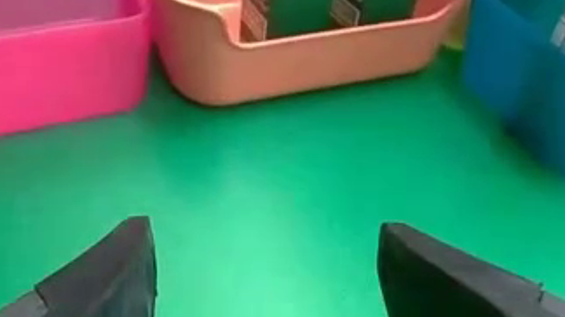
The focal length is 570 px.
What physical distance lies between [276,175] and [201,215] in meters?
0.049

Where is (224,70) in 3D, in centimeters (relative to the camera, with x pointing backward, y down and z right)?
(-31.4, -4.9, -3.4)

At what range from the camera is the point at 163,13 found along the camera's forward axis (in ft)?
0.968

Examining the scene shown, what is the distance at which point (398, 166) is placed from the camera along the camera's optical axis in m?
0.325

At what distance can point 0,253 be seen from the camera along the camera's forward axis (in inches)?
9.95

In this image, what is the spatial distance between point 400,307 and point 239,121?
0.812ft

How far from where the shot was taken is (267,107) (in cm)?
34.9

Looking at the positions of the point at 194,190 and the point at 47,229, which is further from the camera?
the point at 194,190

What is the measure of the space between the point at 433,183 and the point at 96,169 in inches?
7.19

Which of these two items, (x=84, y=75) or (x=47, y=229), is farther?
(x=84, y=75)

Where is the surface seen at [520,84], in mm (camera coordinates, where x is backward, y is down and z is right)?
(-332, -42, 132)

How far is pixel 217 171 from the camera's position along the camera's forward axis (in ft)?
1.005

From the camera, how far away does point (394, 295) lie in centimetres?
10.0

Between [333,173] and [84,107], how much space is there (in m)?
0.146

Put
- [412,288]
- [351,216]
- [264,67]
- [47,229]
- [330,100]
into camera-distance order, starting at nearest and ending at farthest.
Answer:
[412,288] → [47,229] → [351,216] → [264,67] → [330,100]

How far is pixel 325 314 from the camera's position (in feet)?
0.829

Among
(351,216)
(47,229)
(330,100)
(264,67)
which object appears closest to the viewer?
(47,229)

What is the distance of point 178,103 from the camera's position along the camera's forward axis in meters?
0.344

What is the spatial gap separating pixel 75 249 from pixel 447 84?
25.6 centimetres

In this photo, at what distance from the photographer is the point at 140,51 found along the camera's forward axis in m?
0.302

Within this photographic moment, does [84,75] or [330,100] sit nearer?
[84,75]

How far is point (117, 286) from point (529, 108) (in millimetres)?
304

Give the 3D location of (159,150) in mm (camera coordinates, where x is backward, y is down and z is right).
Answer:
(-314, -4, -70)
